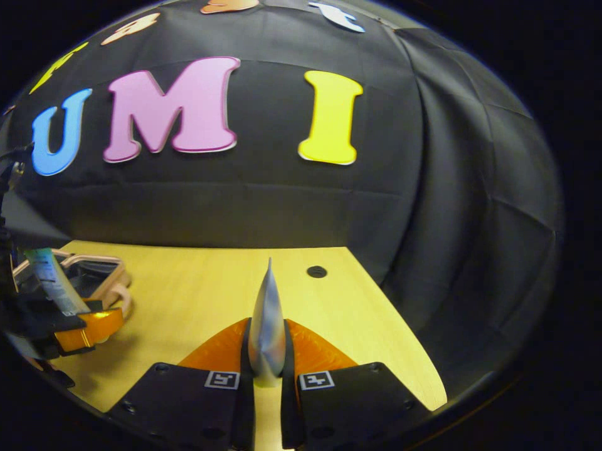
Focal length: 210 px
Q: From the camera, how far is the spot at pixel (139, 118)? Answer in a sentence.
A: The depth of the spot at pixel (139, 118) is 29.7 cm.
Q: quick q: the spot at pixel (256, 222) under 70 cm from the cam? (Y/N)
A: Y
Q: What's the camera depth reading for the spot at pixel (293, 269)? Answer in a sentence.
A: The spot at pixel (293, 269) sits 51.7 cm from the camera.
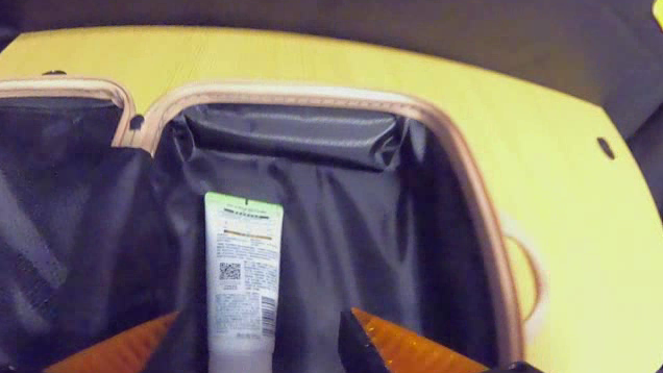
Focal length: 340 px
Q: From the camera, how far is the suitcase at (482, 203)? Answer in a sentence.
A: The depth of the suitcase at (482, 203) is 20.9 cm.
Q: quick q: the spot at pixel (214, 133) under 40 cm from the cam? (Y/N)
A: Y
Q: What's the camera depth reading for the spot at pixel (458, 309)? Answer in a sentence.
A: The spot at pixel (458, 309) sits 20.1 cm from the camera.
